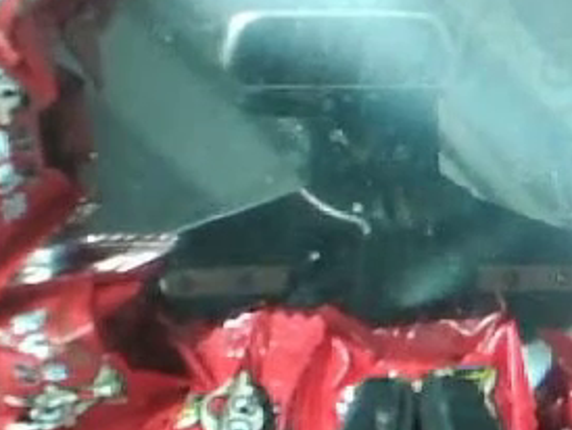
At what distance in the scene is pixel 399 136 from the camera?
16.3 cm

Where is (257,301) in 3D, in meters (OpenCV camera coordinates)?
(-0.004, 0.014, 0.167)

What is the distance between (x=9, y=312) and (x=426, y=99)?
6.9 cm

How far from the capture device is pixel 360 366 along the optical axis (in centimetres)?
13.7

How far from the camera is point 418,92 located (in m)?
0.16

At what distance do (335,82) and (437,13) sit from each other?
1.9 cm

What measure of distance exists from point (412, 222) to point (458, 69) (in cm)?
2.6

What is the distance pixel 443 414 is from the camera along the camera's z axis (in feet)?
0.34

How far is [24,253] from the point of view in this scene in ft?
0.49

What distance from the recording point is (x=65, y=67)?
16.4 cm

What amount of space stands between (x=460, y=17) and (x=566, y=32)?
0.057 feet

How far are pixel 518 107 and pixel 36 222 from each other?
74mm

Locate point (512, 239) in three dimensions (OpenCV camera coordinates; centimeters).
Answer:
(3.7, 0.4, 16.5)

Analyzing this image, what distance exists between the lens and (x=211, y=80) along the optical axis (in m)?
0.16

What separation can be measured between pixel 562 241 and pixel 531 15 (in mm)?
37

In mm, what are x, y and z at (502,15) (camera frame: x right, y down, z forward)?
(34, -32, 159)

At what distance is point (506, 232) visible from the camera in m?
0.17

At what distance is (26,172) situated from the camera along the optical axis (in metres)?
0.15
